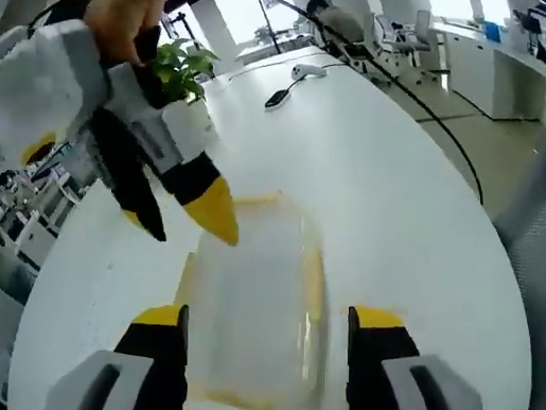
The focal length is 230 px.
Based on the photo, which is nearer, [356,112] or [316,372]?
[316,372]

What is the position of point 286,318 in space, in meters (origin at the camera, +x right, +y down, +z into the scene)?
(0.014, 0.112, 0.202)

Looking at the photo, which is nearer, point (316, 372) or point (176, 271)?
point (316, 372)

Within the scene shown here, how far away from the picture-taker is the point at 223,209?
5.62 inches

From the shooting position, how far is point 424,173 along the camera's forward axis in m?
0.263

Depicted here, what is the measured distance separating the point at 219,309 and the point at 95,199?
767mm

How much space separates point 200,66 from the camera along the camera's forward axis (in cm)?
49.1

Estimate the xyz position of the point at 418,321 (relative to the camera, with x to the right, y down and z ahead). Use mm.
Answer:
(133, 106, 152)

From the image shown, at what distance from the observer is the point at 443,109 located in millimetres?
1640

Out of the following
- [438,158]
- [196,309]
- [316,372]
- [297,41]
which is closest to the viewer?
[316,372]

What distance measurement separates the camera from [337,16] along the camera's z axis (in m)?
1.846

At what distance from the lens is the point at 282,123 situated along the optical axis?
1.637ft

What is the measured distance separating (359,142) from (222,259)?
11.41 inches

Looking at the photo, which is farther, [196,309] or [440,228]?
[196,309]

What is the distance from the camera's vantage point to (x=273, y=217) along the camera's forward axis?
0.305m

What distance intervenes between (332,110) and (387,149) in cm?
20.0

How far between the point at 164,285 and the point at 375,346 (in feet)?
0.954

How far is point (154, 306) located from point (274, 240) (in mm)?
192

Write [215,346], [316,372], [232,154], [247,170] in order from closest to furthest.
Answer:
[316,372] → [215,346] → [247,170] → [232,154]

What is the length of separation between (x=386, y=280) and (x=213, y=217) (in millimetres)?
173

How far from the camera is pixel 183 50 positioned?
45.3 centimetres

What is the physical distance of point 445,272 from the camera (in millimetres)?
170

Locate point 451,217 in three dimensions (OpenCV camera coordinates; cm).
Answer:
(21.3, 1.5, 20.5)
